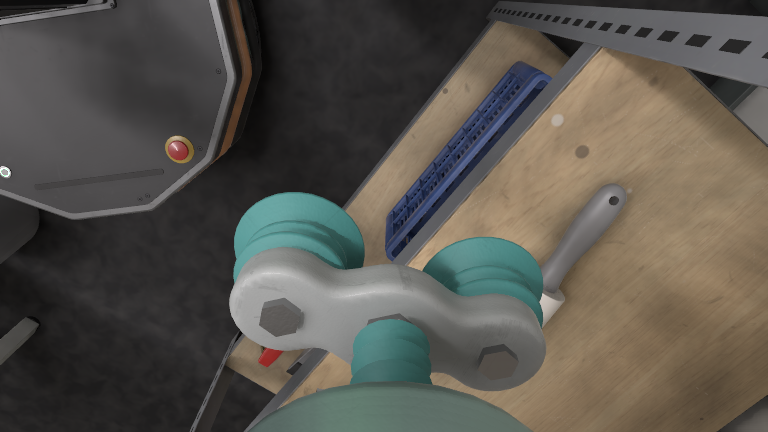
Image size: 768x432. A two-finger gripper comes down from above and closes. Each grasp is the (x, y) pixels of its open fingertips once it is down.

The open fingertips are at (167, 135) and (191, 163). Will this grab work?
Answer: Yes

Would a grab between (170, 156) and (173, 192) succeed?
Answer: No

